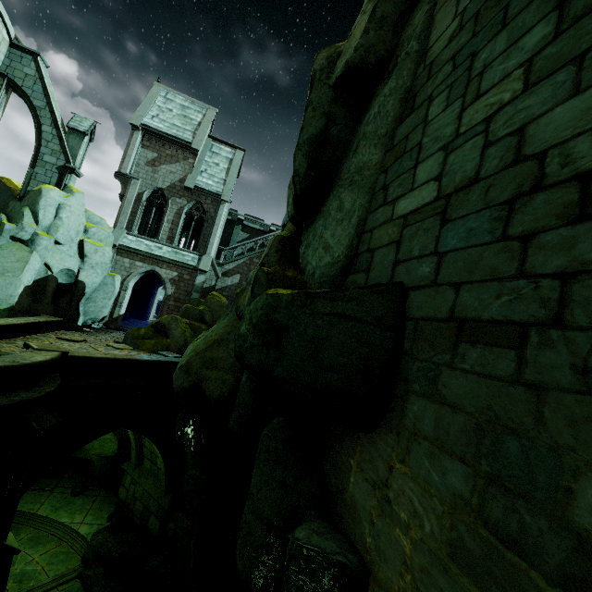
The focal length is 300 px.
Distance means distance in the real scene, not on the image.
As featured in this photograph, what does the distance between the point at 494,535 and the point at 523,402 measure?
108 centimetres

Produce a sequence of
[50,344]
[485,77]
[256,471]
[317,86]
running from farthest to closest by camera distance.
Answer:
[50,344] → [317,86] → [256,471] → [485,77]

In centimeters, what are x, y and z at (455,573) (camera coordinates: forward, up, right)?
(258, -242, 139)

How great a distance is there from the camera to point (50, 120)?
1769 cm

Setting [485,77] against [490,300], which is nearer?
[490,300]

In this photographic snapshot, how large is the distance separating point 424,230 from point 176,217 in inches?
955

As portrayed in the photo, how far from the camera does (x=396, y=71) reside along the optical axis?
630 centimetres

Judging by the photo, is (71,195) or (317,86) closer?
(317,86)

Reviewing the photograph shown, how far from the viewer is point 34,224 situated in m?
16.0

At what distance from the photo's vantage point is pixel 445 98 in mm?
4711

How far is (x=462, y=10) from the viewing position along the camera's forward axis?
16.2 ft

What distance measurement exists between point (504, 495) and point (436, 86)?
589 centimetres

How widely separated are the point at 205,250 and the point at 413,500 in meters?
24.5

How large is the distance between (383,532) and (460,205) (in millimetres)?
4066

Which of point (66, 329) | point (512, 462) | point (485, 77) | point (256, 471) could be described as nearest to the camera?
point (512, 462)

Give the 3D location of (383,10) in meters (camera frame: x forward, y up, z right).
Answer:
(7.00, 6.75, 2.07)

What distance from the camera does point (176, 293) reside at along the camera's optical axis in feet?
78.2

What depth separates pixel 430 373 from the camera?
11.3ft

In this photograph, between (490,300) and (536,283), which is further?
(490,300)

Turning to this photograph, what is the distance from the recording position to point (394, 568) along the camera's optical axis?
3.19m

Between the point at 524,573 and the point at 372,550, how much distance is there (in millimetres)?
1921

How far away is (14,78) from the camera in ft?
56.6

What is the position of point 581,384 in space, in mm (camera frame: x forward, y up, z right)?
(2121, -633, 2045)
